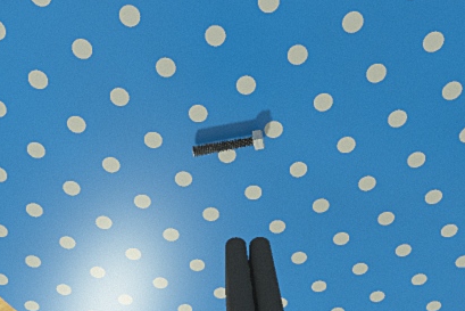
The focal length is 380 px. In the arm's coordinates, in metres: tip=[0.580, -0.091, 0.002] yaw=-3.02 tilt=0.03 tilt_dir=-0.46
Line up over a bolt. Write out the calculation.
Bolt: pixel (230, 145)
Spot straight below the gripper: (236, 152)
Offset right in the image: about -0.003 m
Offset up in the image: about 0.006 m
Image right, in the arm's axes = (cos(yaw), sin(yaw)) = (cos(-3.02), sin(-3.02)) = (-0.993, -0.121)
Image up, in the arm's axes = (-sin(yaw), cos(yaw)) = (0.121, -0.993)
Move = offset right * image right + offset up * image up = -0.003 * (-0.993, -0.121) + 0.006 * (0.121, -0.993) = (0.004, -0.006) m
New position = tip + move = (0.580, -0.091) + (0.004, -0.006) = (0.584, -0.097) m
Length of the move = sqrt(0.004^2 + (-0.006)^2) = 0.007 m
Lined up to begin with (within 0.02 m)? 0.007 < 0.02, so yes
